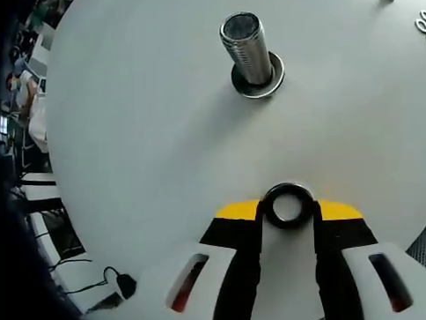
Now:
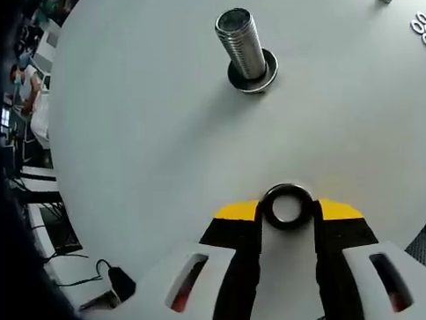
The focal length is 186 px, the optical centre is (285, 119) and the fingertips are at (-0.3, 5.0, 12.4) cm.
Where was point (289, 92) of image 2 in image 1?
[294, 94]
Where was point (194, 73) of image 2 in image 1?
[194, 77]
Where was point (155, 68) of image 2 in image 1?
[152, 71]
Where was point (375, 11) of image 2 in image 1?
[379, 10]
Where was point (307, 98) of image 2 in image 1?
[314, 101]
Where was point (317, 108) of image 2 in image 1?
[324, 112]
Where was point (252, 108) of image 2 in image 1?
[257, 113]
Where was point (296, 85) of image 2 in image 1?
[301, 88]
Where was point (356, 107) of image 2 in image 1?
[363, 110]
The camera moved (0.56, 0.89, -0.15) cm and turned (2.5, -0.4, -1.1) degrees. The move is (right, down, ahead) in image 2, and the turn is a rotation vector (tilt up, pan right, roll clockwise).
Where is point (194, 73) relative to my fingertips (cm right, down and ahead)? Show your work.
Match in image 1: (194, 77)
Lens distortion: noticeable, but triangulation still works here
Corrected for the turn = (194, 77) rotated by (-2.5, 0.4, 1.1) degrees = (197, 84)
Parallax in y = 84 - 73 = 11 px
Pixels from centre = 84 - 119 = -35 px
Depth = (focal length * move down - pixels from centre * move ahead) / parallax = (186 * 0.89 - (-35) * (-0.15)) / 11 = (165.54 - 5.25) / 11 = 160.29 / 11 = 14.6 cm
Right of the camera ≈ -8.0 cm
Down from the camera ≈ -4.0 cm
Offset = (right, down, depth) - fingertips = (-8.0, -4.0, 14.6) - (-0.3, 5.0, 12.4) = (-7.7, -9.0, 2.2) cm
Between the fingers? no
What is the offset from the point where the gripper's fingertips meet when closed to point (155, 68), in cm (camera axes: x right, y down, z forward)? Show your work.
Match in image 1: (152, 71)
Lens distortion: too large to triangulate
Depth ≈ 14.8 cm
Right of the camera ≈ -13.0 cm
Down from the camera ≈ -5.1 cm
Offset = (right, down, depth) - fingertips = (-13.0, -5.1, 14.8) - (-0.3, 5.0, 12.4) = (-12.7, -10.1, 2.4) cm
Between the fingers? no
